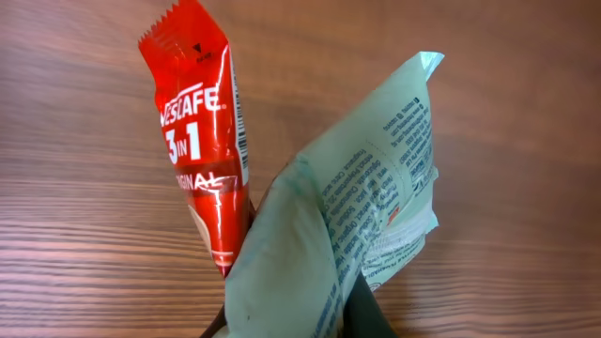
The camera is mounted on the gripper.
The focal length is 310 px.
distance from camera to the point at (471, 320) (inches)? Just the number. 15.7
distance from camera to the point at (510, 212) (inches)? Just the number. 14.7
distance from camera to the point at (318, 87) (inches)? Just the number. 10.4
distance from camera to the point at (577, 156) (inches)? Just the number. 15.2
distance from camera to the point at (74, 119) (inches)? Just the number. 8.6
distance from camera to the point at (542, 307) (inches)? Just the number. 17.3
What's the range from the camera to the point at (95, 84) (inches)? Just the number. 8.5
